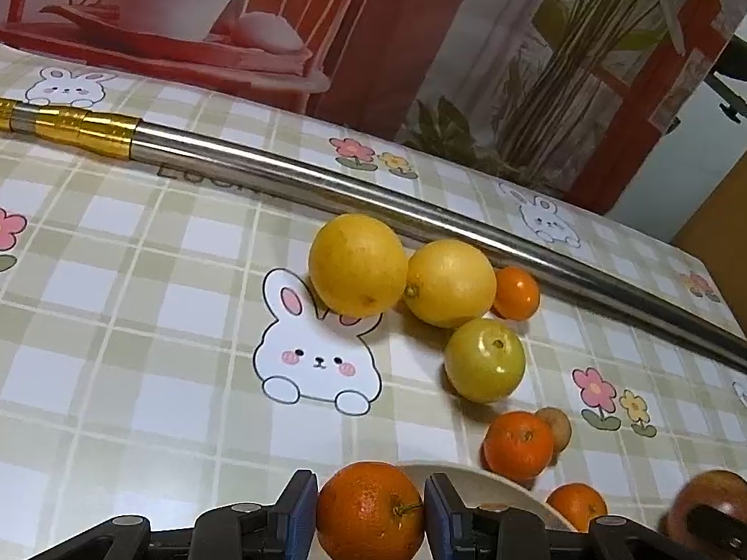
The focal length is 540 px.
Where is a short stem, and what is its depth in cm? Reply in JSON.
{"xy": [403, 510], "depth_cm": 13.3}
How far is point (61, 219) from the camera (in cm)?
26.6
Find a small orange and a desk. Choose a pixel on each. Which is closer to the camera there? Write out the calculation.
Small orange: at (517, 294), depth ≈ 34.1 cm
Desk: at (16, 374), depth ≈ 20.4 cm
Comparison: 20.4 < 34.1
Answer: desk
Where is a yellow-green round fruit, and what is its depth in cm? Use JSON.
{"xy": [483, 358], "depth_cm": 27.8}
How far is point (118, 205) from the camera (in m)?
0.290
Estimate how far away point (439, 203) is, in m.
0.426
